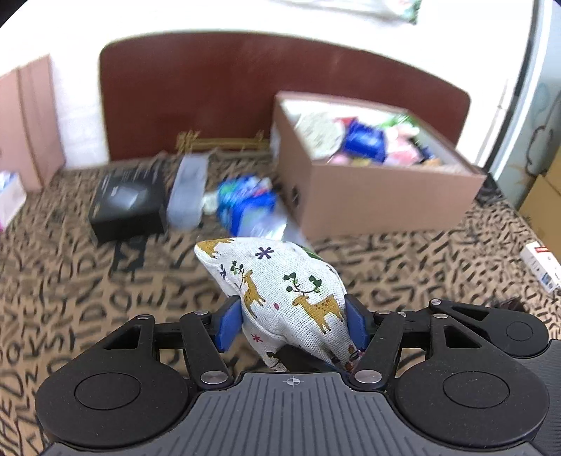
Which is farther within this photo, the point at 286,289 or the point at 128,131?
the point at 128,131

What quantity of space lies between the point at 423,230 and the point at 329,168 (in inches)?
8.88

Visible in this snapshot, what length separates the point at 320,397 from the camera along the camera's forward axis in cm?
5.4

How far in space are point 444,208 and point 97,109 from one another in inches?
25.81

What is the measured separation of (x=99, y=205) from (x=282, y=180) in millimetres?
277

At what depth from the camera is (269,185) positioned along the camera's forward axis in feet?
1.28

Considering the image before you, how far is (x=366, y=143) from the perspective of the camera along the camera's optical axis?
0.30 m

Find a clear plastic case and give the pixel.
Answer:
[188, 189]

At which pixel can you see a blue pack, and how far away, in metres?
(245, 207), 0.287 metres

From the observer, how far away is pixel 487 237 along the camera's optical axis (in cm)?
41.5

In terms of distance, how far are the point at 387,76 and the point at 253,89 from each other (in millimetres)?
279

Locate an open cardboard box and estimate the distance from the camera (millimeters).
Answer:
[372,196], 306 millimeters

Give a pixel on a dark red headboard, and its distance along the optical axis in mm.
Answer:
[245,105], 443 mm

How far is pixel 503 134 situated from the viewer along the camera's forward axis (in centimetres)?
64.5

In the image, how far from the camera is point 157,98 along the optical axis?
38.7 cm

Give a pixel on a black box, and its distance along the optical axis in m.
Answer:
(128, 203), 0.272 m

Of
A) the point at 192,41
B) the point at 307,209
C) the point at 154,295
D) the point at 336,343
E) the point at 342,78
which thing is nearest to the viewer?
the point at 336,343

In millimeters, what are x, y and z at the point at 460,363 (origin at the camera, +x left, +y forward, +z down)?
(-48, 56, 35)

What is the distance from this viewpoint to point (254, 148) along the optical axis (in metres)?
0.51

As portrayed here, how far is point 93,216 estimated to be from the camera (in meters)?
0.25

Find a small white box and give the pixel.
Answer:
[542,263]

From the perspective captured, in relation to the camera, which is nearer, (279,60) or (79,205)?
(79,205)

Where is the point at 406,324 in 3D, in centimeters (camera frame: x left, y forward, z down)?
(-4.6, 9.3, 3.4)
